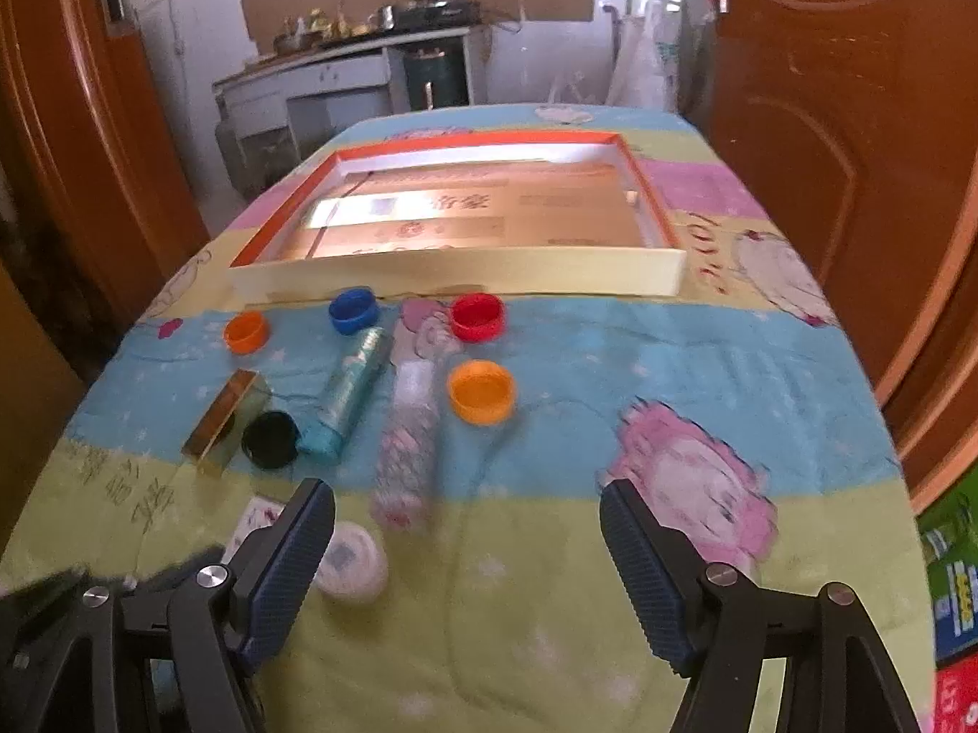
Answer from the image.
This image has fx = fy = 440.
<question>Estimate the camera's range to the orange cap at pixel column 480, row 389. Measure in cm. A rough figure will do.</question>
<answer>21 centimetres</answer>
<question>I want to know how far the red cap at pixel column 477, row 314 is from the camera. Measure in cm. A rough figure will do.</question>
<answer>25 centimetres</answer>
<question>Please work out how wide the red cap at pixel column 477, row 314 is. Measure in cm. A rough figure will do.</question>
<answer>3 centimetres</answer>
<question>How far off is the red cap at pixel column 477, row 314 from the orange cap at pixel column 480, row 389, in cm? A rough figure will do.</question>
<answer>6 centimetres</answer>
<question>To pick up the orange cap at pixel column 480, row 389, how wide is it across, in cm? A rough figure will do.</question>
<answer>3 centimetres</answer>
